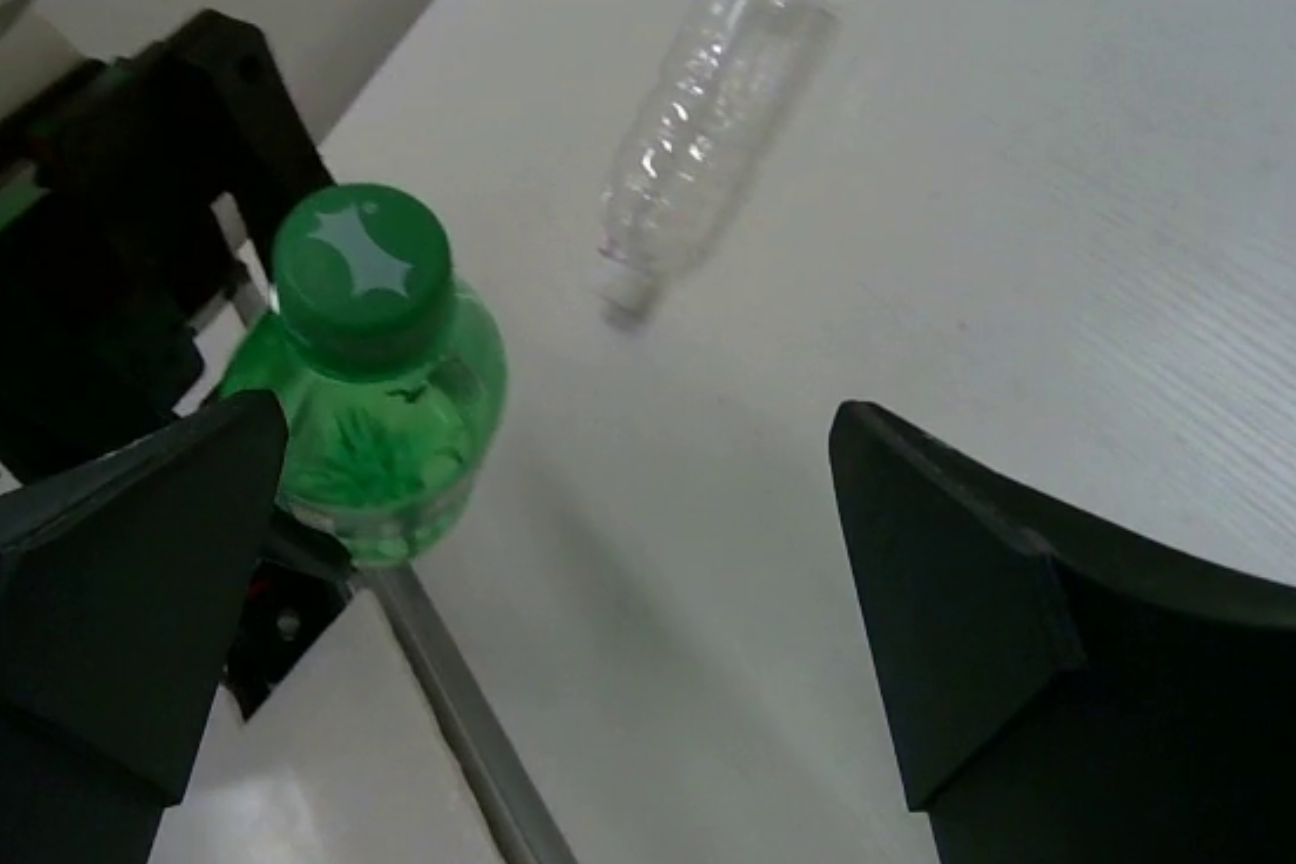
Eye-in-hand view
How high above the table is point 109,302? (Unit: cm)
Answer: about 29.5cm
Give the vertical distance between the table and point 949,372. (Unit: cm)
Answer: about 0.0cm
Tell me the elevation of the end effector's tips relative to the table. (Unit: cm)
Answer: about 29.5cm
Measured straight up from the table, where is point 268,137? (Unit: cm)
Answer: about 28.4cm
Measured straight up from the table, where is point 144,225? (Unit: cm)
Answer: about 29.7cm
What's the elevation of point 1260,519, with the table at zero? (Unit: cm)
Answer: about 0.0cm
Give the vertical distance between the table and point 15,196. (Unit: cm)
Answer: about 33.2cm
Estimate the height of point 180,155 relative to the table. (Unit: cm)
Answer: about 29.6cm
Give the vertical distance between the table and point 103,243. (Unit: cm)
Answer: about 30.6cm
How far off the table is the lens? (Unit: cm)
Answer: about 41.0cm
